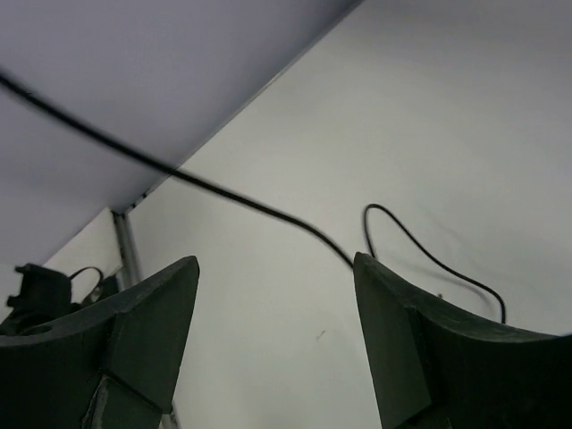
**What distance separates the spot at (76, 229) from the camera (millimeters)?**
711

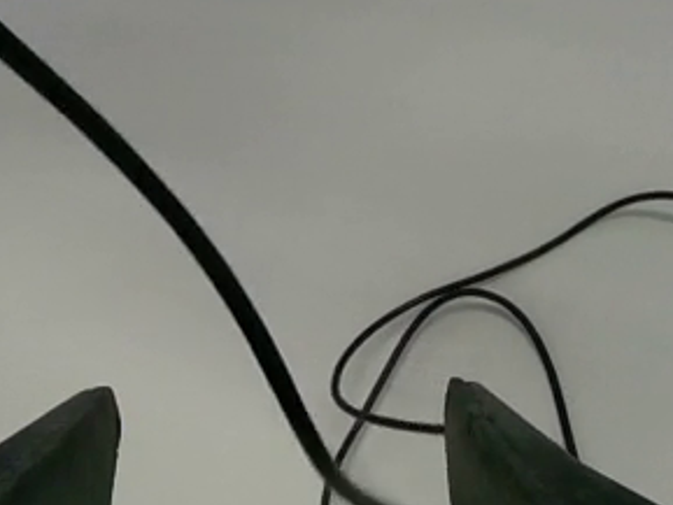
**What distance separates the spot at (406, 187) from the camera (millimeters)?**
430

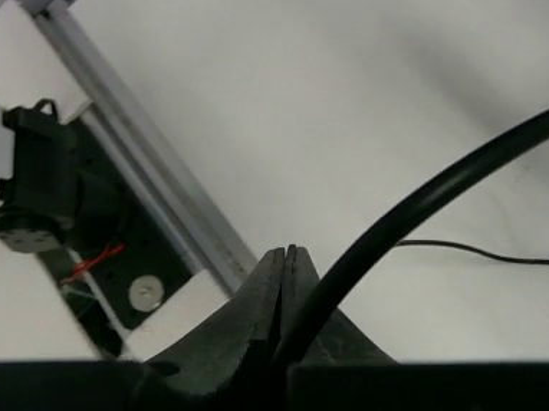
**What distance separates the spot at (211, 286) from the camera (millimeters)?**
447

